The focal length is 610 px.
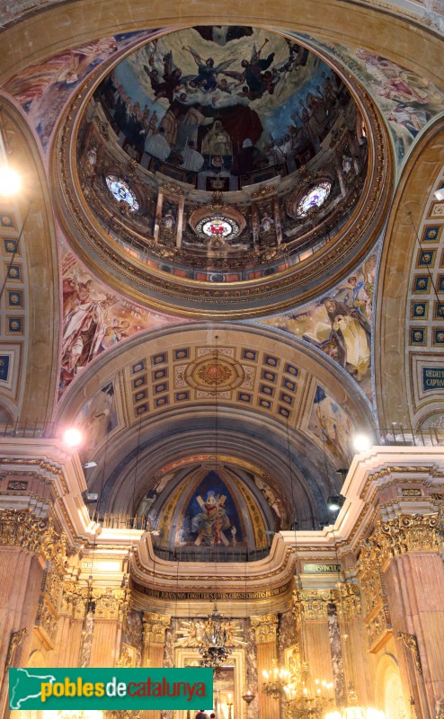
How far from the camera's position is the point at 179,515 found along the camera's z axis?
73.1 ft

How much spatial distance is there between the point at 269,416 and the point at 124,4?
44.5 ft

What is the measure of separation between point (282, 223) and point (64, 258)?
6.70m

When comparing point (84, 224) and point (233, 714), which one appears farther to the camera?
point (233, 714)

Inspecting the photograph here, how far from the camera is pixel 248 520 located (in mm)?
22359

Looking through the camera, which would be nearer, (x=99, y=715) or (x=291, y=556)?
(x=99, y=715)

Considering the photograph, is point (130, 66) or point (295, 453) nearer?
point (130, 66)

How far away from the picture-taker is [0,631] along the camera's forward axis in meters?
12.3

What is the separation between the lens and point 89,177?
52.2ft

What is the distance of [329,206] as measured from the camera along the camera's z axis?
17.1 m

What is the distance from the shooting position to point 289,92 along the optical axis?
17906mm

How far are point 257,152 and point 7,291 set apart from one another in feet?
29.2

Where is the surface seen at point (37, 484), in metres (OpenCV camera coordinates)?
(-4.34, 2.94, 14.32)

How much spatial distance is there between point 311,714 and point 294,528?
5.33 m

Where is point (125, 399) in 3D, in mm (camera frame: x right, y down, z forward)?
(-2917, 1208, 18422)

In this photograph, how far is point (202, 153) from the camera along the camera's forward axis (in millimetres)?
19219

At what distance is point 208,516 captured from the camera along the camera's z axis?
885 inches

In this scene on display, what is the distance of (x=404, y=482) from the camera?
1443cm

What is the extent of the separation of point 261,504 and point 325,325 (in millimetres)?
8230

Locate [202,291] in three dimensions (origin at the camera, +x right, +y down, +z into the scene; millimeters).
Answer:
(-547, -1920, 17266)

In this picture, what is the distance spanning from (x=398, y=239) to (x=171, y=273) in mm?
6294
